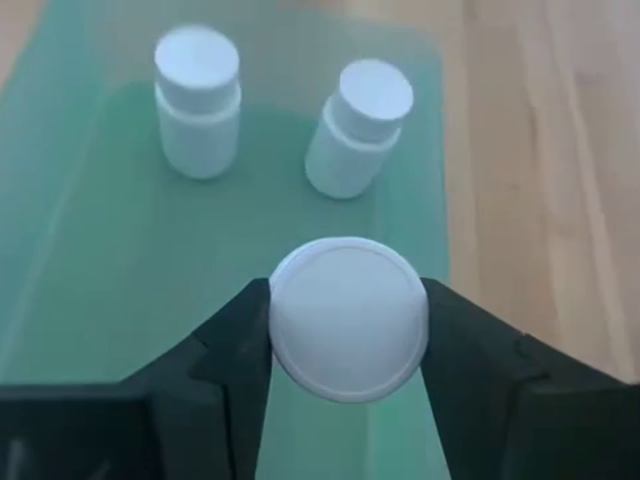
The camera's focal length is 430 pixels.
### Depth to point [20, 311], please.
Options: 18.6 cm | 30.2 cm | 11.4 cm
18.6 cm

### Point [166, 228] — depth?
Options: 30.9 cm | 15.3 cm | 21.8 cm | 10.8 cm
21.8 cm

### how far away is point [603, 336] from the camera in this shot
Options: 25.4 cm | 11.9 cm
25.4 cm

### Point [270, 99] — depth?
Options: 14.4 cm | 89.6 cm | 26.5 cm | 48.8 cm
26.5 cm

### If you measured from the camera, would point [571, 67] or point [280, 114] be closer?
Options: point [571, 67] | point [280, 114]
point [280, 114]

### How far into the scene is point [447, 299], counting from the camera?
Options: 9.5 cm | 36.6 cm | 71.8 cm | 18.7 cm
9.5 cm

